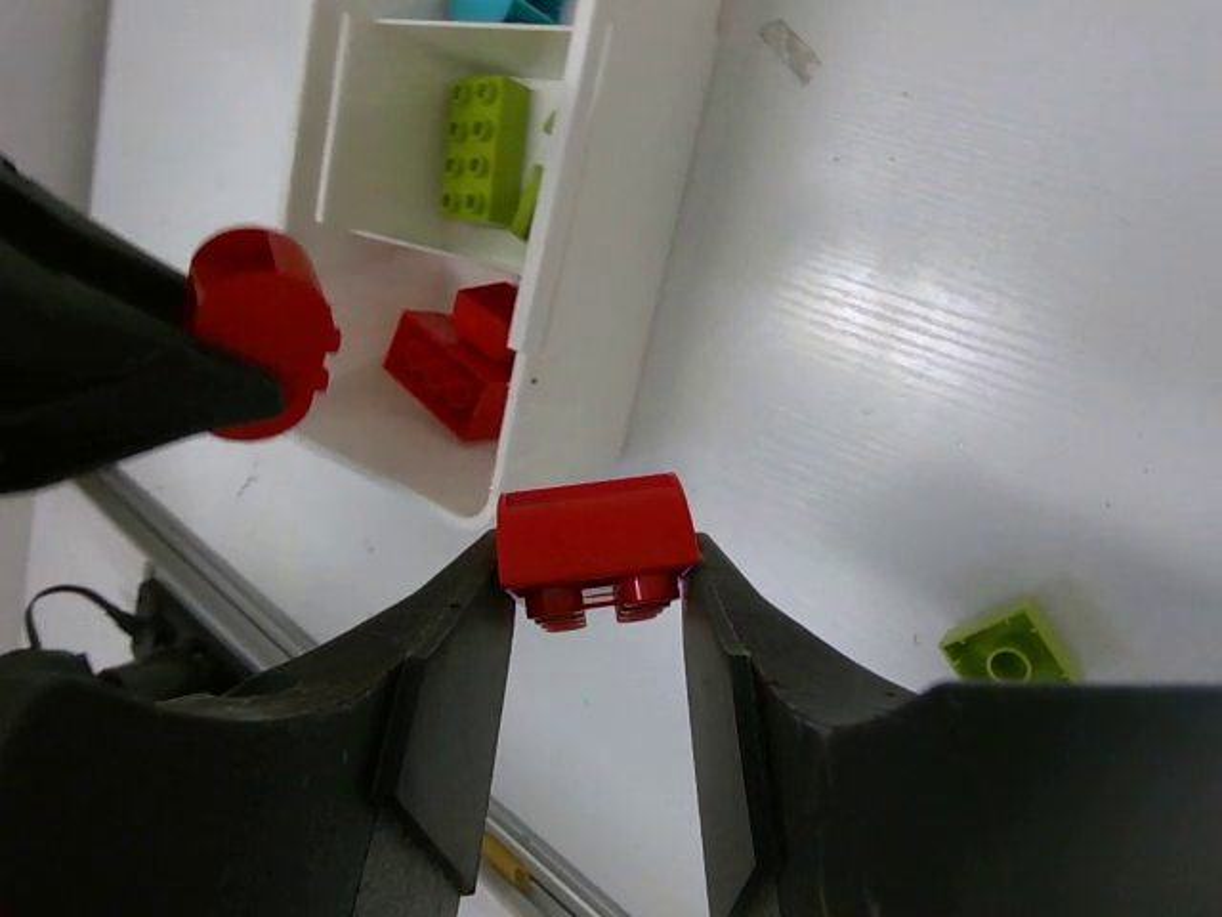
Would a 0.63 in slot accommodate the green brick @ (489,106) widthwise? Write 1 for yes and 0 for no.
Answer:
0
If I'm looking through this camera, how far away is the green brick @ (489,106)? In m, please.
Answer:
0.334 m.
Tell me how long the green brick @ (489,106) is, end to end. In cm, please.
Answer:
6.2 cm.
